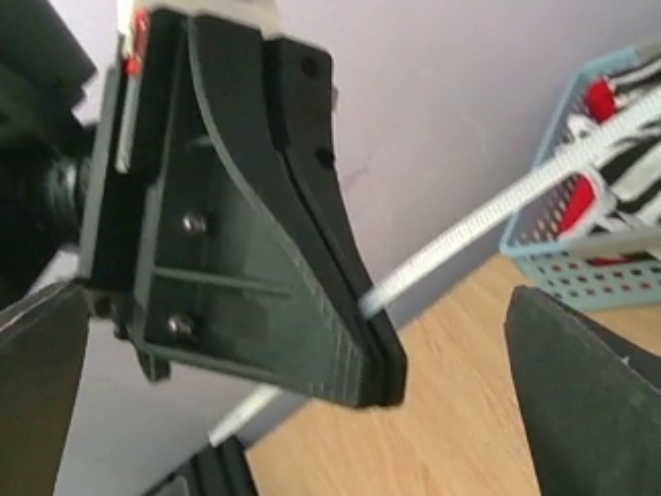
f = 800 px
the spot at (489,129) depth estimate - 0.83 m
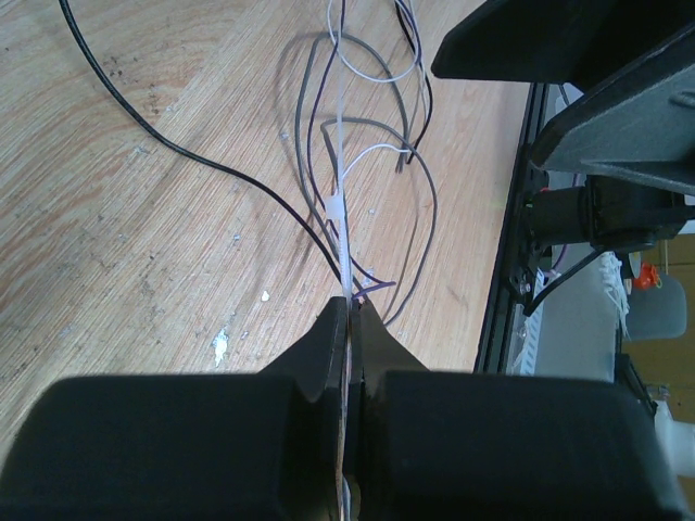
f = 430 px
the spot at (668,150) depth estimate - 0.13 m
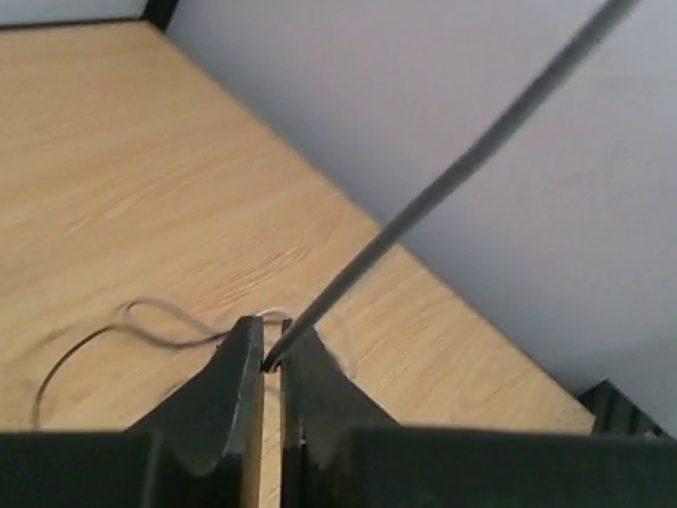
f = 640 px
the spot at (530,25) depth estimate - 0.67 m
